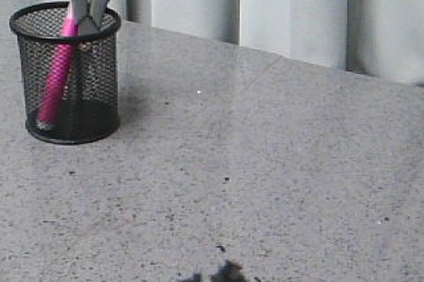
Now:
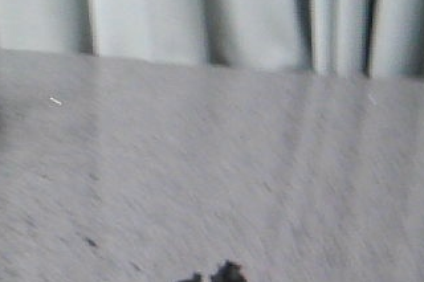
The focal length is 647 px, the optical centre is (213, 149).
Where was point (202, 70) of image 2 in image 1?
[337, 75]
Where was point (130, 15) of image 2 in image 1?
[276, 12]
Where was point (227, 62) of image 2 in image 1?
[363, 70]
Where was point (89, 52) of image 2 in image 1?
[232, 42]
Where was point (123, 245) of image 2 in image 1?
[248, 252]
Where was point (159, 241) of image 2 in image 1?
[279, 254]
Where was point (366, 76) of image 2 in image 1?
out of view
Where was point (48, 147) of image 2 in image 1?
[188, 140]
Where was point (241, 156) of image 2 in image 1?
[364, 177]
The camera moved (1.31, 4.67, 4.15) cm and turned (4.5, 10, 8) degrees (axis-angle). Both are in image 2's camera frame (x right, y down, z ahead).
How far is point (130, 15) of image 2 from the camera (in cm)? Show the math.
Same point in image 1: (276, 12)
Lens distortion: small
Without the rotation = (276, 12) rotated by (-4.5, -10, -8) degrees = (147, 65)
Disparity in y = 65 - 15 = 50 px
Pixels from centre = 65 - 149 = -84 px
Depth = (focal length * move down - pixels from centre * move ahead) / disparity = (647 * 4.67 - (-84) * 4.15) / 50 = (3021.49 - (-348.6)) / 50 = 3370.09 / 50 = 67.4 cm
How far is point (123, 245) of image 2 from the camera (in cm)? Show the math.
Same point in image 1: (248, 252)
Lens distortion: small
Without the rotation = (248, 252) rotated by (-4.5, -10, -8) degrees = (153, 307)
Disparity in y = 307 - 245 = 62 px
Pixels from centre = 307 - 149 = 158 px
Depth = (focal length * move down - pixels from centre * move ahead) / disparity = (647 * 4.67 - 158 * 4.15) / 62 = (3021.49 - 655.7) / 62 = 2365.79 / 62 = 38.2 cm
